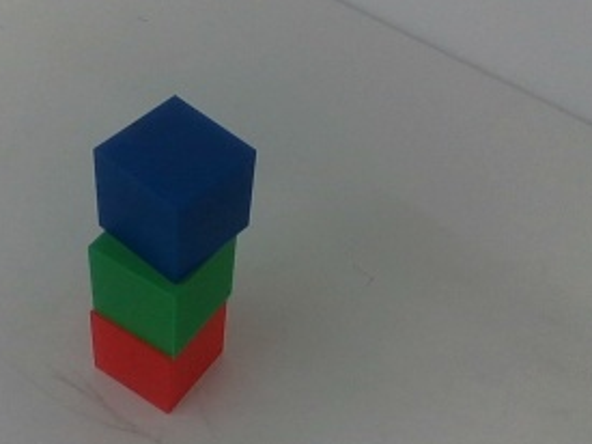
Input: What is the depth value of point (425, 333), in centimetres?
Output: 56.6 cm
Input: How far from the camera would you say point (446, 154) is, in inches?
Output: 26.2 in
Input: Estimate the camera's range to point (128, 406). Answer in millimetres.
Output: 507 mm
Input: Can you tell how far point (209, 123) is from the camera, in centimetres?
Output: 42.1 cm
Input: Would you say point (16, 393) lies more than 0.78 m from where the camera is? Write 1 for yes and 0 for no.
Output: 0
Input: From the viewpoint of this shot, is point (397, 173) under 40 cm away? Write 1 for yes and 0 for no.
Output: 0
